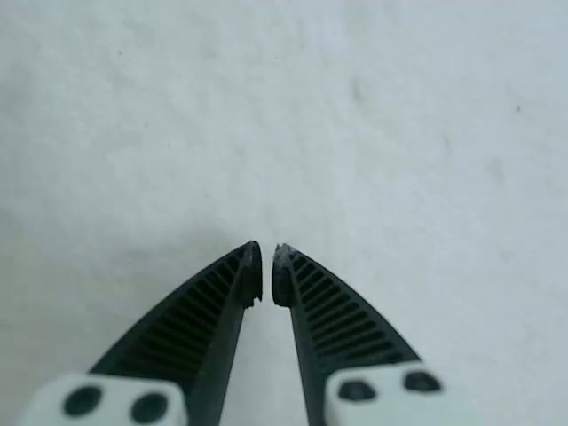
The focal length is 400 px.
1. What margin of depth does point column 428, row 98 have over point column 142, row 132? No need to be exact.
3 centimeters
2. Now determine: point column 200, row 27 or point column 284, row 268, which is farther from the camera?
point column 200, row 27
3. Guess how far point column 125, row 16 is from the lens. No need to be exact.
17 centimeters
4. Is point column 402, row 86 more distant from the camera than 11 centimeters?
yes
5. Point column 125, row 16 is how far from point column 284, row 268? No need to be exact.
13 centimeters
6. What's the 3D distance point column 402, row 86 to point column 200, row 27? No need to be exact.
10 centimeters
